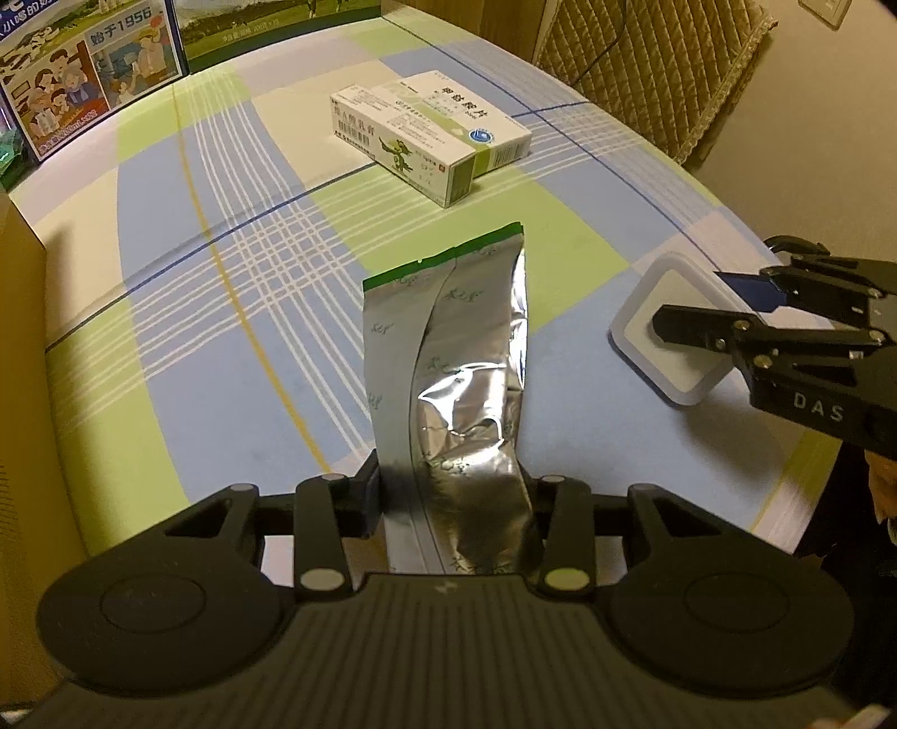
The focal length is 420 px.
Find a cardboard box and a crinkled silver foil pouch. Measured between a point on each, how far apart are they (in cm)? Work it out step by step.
Cardboard box: pixel (381, 125), depth: about 23.9 cm
Crinkled silver foil pouch: pixel (447, 317), depth: about 13.0 cm
Gap in the image plane: about 14.5 cm
Depth gap = 23.9 - 13.0 = 10.9 cm
Distance = sqrt(gap in the image plane^2 + depth gap^2) = sqrt(14.5^2 + 10.9^2) = 18.1 cm
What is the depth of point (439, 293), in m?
0.131
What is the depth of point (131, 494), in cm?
15.9
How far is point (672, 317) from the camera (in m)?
0.166
